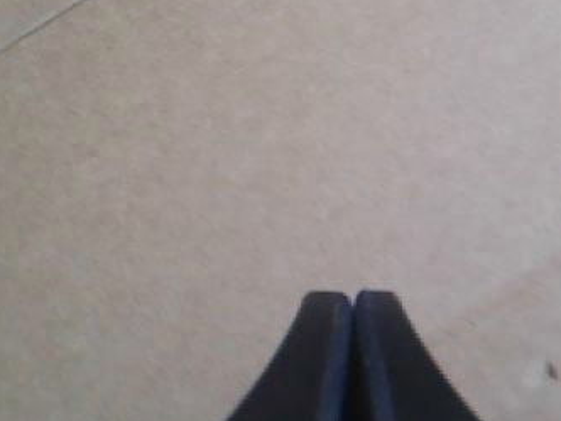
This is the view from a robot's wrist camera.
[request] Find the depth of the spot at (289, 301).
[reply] 25.7 cm
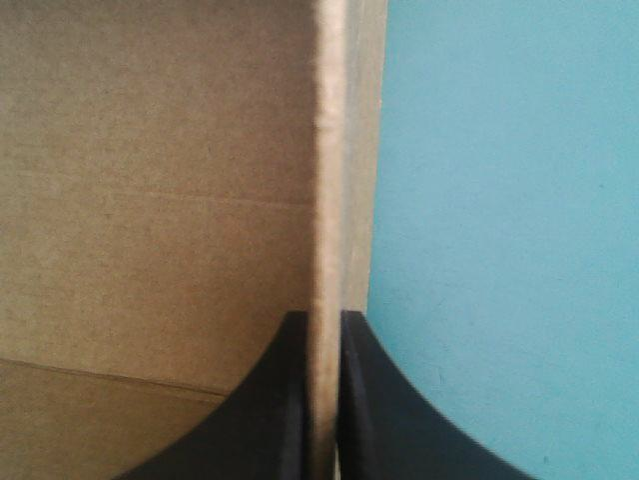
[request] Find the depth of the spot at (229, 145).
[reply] 18.3 cm
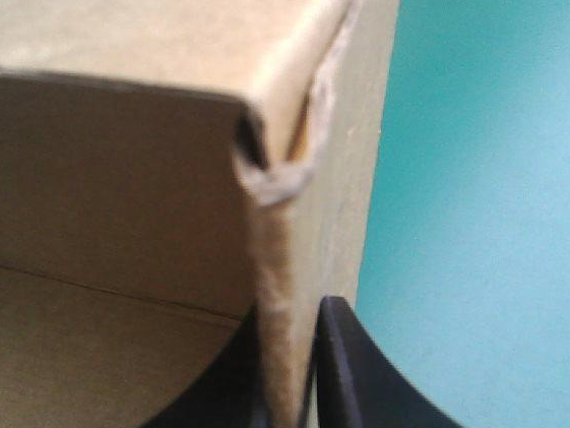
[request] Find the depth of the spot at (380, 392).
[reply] 7.9 cm
